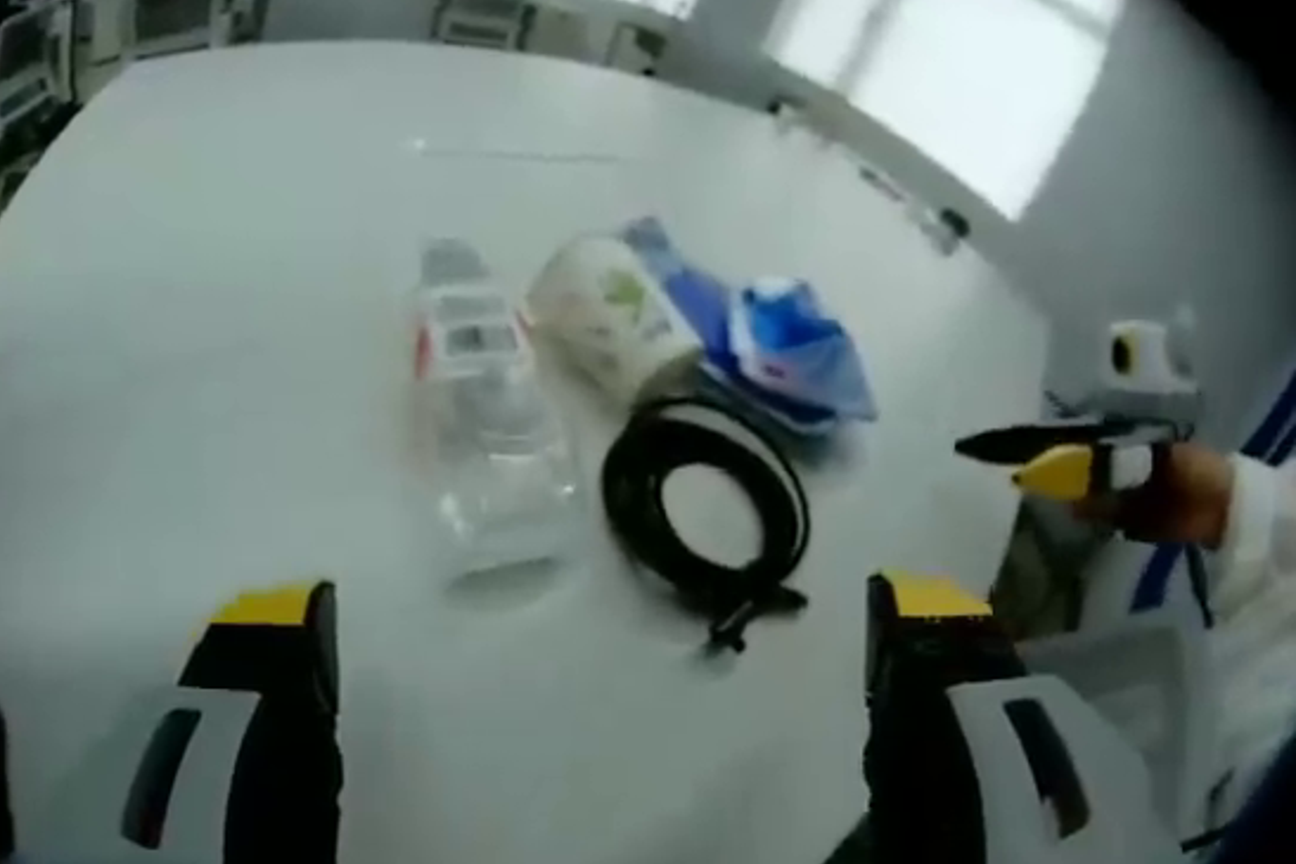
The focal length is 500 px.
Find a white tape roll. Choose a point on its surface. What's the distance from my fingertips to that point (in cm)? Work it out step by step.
Where the fingertips would meet: at (577, 566), depth ≈ 12.4 cm
White tape roll: at (593, 299), depth ≈ 25.1 cm
Ahead = object depth - fingertip depth = 25.1 - 12.4 = 12.7 cm
Right of the fingertips ≈ 0.6 cm
Down from the fingertips ≈ -8.7 cm
Distance = √(ahead² + right² + down²) = √(12.7² + 0.6² + (-8.7)²) = 15.4 cm
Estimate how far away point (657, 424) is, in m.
0.262
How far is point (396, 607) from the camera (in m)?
0.164
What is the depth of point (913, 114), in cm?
183.9
